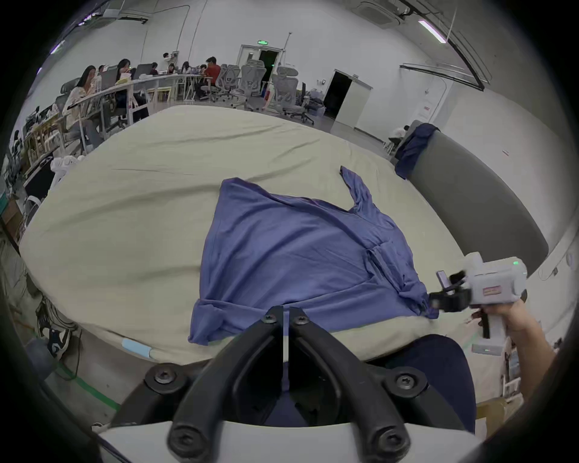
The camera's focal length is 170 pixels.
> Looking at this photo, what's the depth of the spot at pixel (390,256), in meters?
About 0.400 metres.
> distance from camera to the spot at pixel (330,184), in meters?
About 0.584 metres.
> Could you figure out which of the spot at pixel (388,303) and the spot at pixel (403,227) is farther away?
The spot at pixel (403,227).
